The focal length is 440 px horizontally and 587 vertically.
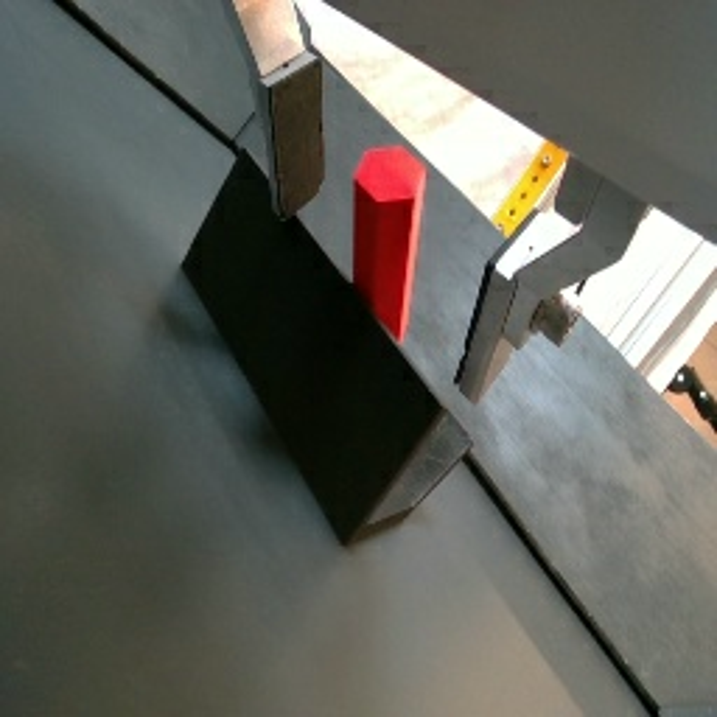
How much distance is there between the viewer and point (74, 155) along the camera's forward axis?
18.6cm

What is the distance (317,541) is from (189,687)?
0.062 metres

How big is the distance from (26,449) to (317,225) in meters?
0.401

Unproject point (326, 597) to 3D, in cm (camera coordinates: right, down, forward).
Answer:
(-0.7, 4.9, 12.2)

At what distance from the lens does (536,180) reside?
0.534m

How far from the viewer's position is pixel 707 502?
0.361 m

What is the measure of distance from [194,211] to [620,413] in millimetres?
377

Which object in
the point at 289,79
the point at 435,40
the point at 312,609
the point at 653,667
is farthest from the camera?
the point at 653,667

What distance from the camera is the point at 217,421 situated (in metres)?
0.138

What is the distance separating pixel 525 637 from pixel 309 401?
0.144 metres

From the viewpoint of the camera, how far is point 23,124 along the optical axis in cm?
17.1

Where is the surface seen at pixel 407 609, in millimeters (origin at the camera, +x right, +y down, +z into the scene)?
(20, 64, 149)

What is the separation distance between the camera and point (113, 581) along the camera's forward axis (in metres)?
0.080

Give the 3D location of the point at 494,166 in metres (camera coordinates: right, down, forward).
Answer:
(0.195, -0.197, 0.590)

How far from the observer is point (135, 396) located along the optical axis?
118 millimetres

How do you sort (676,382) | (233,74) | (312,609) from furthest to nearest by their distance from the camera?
(676,382) → (233,74) → (312,609)

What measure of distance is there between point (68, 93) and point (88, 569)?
0.752ft

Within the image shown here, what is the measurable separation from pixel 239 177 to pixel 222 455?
0.095 m

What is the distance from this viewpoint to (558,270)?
92mm

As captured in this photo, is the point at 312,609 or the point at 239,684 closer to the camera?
the point at 239,684

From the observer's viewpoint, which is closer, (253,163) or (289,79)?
(289,79)

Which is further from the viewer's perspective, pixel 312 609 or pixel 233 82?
pixel 233 82

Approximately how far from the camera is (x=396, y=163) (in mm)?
136
